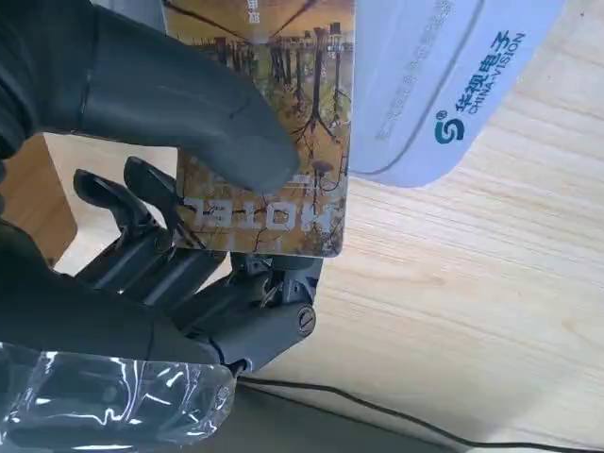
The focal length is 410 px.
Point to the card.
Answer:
(321,142)

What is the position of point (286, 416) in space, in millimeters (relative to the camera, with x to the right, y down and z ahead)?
(-15, 177, 377)

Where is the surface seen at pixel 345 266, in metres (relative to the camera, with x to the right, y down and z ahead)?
(0.026, 0.024, 0.249)

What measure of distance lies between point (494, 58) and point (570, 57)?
0.098 ft

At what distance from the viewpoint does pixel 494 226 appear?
20.8 cm

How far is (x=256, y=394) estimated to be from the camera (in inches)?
15.16

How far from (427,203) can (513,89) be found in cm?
6.4

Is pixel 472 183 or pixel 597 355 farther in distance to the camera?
pixel 597 355

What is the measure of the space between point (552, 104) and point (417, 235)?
87 mm

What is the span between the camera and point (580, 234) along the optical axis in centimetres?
20.2

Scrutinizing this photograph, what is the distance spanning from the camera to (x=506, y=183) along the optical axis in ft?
0.617

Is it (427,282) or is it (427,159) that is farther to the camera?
(427,282)

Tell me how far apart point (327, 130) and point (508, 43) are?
0.231ft

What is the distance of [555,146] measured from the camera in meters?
0.172

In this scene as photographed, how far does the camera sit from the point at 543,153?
17.4 cm

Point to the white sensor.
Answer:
[439, 84]

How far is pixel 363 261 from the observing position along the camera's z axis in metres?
0.243

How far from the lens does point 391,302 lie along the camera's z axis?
266 mm

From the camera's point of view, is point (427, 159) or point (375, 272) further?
point (375, 272)
